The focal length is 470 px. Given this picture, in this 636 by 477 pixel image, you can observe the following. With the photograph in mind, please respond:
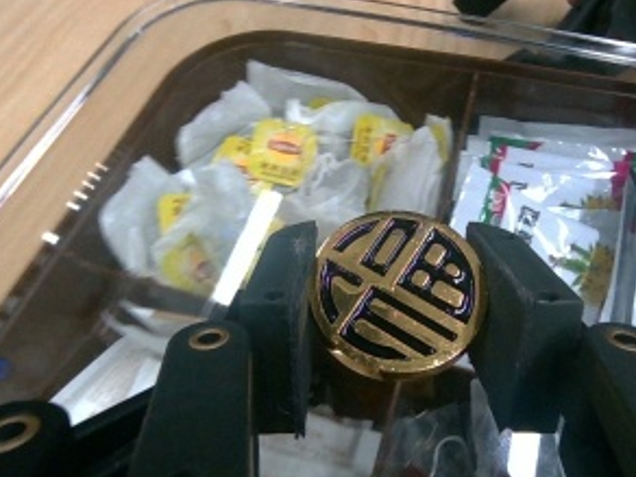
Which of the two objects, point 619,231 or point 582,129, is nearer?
point 619,231

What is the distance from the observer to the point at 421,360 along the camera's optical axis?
0.284ft

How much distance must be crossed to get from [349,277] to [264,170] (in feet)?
0.394

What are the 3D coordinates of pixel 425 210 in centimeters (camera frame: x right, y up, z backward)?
(3.9, 1.0, -17.0)

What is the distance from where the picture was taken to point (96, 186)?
182 mm

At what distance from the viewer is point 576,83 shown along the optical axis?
184 millimetres

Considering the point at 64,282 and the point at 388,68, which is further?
the point at 388,68

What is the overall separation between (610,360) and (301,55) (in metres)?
0.190

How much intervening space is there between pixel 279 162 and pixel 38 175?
0.507 ft

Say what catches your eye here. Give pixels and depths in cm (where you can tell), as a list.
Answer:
- round gold-and-dark-blue knob (397, 292): 9.5 cm
- compartmented box (157, 27)

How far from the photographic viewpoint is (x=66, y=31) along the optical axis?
34.8 cm

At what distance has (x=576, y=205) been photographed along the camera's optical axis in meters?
0.177

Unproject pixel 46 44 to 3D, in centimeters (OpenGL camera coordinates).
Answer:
(-18.9, 13.5, -34.2)

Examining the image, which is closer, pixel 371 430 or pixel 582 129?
pixel 371 430

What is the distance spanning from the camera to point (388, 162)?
0.606 feet

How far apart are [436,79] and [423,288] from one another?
0.139 m

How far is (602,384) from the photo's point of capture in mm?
62

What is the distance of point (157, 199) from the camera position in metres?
0.189
